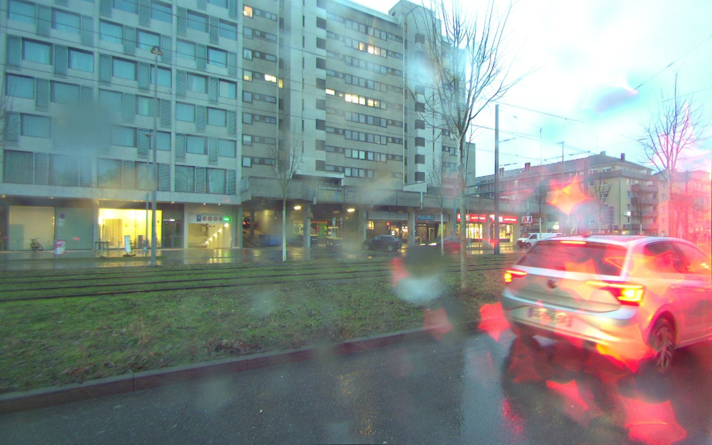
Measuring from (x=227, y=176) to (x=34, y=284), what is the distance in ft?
99.9

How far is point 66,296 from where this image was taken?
685 centimetres

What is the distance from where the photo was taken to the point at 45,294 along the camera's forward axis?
7045 millimetres

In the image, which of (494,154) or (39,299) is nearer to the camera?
(39,299)

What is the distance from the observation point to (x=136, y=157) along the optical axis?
31820mm

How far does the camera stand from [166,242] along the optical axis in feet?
114

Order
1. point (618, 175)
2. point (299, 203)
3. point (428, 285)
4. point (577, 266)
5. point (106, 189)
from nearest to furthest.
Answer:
1. point (577, 266)
2. point (428, 285)
3. point (106, 189)
4. point (299, 203)
5. point (618, 175)

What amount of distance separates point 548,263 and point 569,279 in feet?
0.90

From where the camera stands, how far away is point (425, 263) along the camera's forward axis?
14348 millimetres

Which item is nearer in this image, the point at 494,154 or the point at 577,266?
the point at 577,266

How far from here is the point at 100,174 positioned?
30.6 m

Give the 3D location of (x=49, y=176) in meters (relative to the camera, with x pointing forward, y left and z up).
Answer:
(28.96, 24.55, 3.71)

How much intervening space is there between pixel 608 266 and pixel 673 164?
40.2ft

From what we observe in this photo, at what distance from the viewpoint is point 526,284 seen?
14.0 feet

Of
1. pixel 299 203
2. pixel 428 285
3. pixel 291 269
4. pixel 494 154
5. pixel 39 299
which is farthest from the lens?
pixel 299 203

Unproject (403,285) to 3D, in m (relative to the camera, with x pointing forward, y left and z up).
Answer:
(8.75, -1.08, -1.38)

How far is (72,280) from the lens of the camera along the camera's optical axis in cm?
916

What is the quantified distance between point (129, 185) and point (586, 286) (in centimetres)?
3559

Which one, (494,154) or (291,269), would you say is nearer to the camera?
(291,269)

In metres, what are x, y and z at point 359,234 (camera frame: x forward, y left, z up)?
(44.44, -0.04, -1.13)

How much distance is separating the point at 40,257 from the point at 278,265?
67.3ft

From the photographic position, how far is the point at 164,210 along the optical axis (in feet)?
114

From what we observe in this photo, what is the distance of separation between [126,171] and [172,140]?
4.64 m
